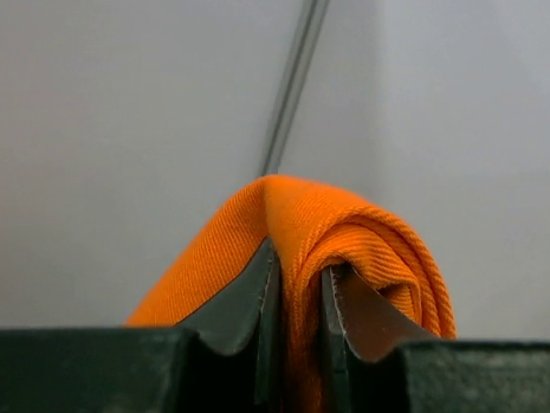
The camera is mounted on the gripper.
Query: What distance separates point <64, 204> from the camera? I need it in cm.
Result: 52.8 cm.
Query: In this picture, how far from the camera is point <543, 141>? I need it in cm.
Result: 66.6 cm.
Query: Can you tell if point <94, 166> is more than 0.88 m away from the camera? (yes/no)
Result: No.
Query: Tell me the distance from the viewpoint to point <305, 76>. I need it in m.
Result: 0.762 m.
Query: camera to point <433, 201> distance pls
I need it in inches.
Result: 29.7 in.
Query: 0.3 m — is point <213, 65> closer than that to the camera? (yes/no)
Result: No.
